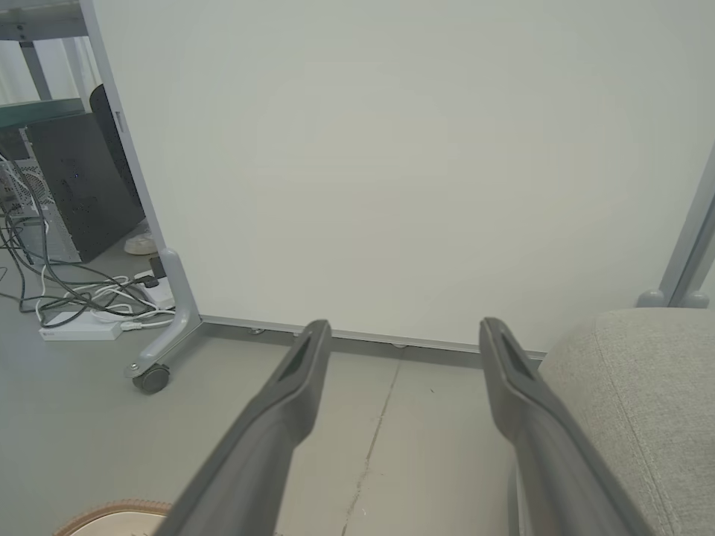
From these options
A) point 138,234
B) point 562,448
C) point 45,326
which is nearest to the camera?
point 562,448

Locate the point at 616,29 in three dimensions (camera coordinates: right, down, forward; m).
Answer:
(0.326, -0.304, 0.418)

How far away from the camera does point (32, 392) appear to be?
769 millimetres

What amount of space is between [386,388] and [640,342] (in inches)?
19.28

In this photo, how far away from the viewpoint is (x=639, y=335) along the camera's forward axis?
30.5 centimetres

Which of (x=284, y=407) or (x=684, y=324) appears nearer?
(x=284, y=407)

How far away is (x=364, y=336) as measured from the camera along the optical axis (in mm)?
761

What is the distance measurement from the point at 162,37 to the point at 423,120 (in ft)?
1.357

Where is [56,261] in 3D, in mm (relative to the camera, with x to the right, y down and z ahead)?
(-977, -21, 1270)

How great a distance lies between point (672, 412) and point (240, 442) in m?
0.294

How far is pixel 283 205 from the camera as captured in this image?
66.5 cm

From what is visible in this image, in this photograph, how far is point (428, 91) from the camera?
51.3cm

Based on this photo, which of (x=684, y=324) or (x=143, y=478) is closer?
(x=684, y=324)

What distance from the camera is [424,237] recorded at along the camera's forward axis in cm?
62.6

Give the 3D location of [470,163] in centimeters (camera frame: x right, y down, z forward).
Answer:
(17.3, -16.1, 54.6)

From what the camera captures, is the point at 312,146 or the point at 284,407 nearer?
the point at 284,407

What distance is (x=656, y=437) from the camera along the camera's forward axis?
0.716 feet

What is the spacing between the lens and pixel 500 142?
1.706 feet

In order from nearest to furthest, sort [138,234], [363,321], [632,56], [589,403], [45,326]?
[589,403]
[632,56]
[363,321]
[45,326]
[138,234]

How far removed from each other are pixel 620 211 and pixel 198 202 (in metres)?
0.720

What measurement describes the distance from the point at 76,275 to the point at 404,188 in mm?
1154

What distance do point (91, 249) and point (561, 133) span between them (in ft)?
4.828

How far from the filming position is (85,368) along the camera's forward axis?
0.831 metres
